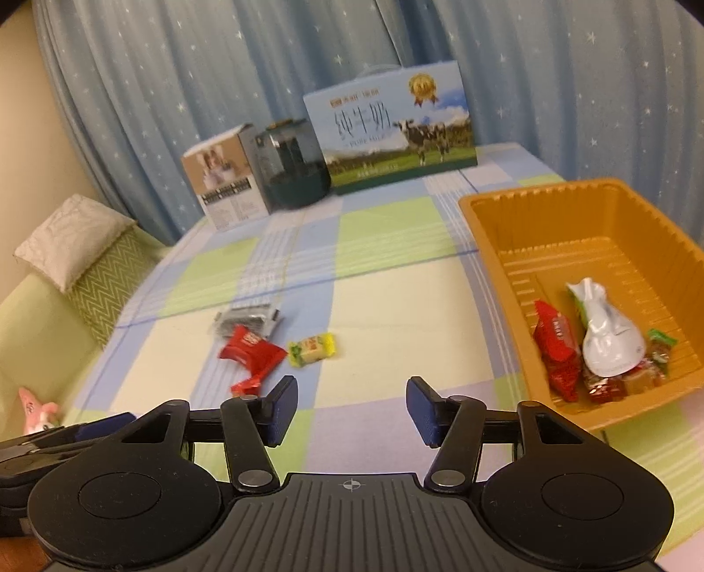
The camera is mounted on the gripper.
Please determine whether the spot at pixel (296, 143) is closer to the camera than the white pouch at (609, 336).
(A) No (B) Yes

A

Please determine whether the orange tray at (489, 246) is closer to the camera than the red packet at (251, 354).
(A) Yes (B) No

A

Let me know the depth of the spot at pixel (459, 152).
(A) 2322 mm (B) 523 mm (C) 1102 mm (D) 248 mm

B

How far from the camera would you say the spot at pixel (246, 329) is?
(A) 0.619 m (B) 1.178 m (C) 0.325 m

C

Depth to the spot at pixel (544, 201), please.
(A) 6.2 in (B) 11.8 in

B

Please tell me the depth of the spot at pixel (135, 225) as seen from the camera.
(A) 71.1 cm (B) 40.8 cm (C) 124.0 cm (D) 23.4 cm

C

